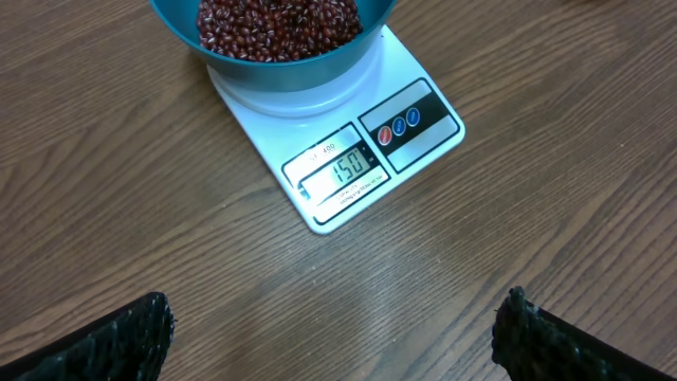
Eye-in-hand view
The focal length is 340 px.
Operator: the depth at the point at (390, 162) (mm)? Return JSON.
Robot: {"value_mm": 272}
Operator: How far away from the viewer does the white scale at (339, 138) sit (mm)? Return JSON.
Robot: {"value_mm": 270}
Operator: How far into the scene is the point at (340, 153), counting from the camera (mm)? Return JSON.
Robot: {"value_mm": 269}
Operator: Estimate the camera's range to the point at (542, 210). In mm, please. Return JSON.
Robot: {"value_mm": 282}
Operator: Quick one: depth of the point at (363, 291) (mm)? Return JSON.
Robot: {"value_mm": 262}
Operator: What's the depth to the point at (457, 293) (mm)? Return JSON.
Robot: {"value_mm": 264}
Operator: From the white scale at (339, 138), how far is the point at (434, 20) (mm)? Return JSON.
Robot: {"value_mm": 161}
